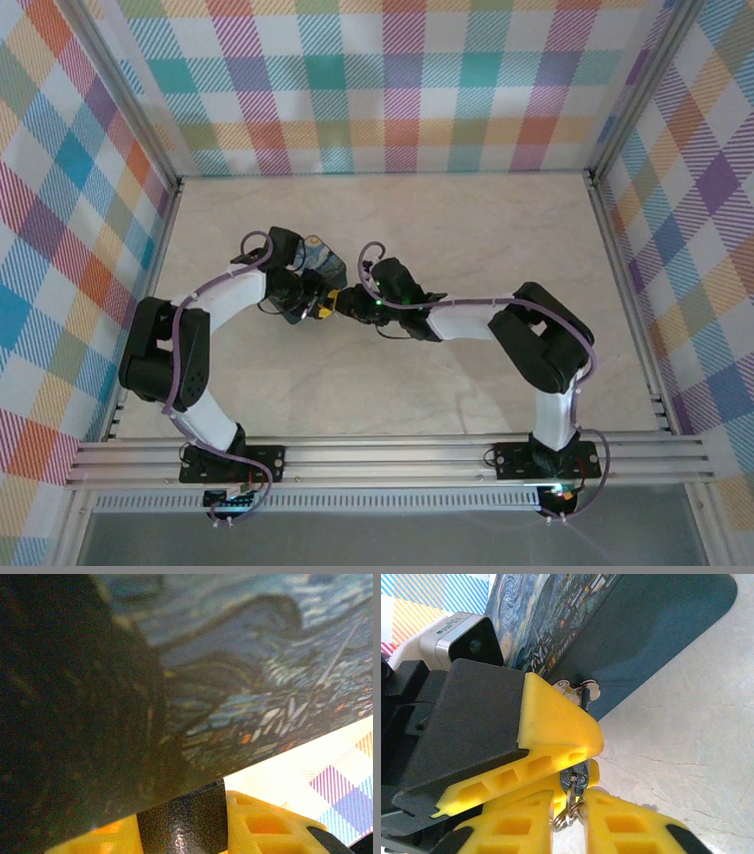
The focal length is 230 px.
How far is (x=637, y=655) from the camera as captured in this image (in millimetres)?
127

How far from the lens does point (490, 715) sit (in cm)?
7.4

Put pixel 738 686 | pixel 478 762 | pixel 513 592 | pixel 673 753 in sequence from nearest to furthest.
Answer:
pixel 478 762
pixel 738 686
pixel 673 753
pixel 513 592

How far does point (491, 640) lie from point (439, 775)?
0.12m

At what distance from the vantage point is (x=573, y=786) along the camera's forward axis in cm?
9.6

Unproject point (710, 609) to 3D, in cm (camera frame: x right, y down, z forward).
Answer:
(7.1, -5.1, 11.0)

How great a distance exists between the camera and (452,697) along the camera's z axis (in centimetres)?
7.8

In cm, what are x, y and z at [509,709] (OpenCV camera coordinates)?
(-1.9, -0.2, 7.7)

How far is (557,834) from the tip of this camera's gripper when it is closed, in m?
0.17

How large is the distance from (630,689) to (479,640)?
4.13 inches

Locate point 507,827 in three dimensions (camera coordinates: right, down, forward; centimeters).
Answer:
(-1.8, 3.6, 7.2)

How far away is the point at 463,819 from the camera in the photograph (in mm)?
102

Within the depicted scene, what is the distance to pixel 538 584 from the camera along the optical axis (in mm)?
132

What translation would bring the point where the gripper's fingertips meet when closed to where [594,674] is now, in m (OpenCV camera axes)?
(0.016, -0.058, 0.039)

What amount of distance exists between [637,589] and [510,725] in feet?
0.24

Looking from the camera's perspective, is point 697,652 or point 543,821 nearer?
point 543,821

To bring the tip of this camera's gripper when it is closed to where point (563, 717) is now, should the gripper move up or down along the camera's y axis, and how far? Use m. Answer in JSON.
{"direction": "up", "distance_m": 0.034}

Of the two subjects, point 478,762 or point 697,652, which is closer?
point 478,762

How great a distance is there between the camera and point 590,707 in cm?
16.5

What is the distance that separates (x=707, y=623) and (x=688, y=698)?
0.131ft

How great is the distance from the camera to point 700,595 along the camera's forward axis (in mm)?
102

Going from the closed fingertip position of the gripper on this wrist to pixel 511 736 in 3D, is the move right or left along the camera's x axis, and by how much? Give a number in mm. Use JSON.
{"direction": "left", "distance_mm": 18}

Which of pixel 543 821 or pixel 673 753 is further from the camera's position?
pixel 673 753

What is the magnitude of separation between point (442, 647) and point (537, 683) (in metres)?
0.07

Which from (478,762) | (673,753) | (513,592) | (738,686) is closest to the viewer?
(478,762)

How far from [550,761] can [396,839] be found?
62mm

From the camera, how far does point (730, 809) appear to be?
11.2 cm
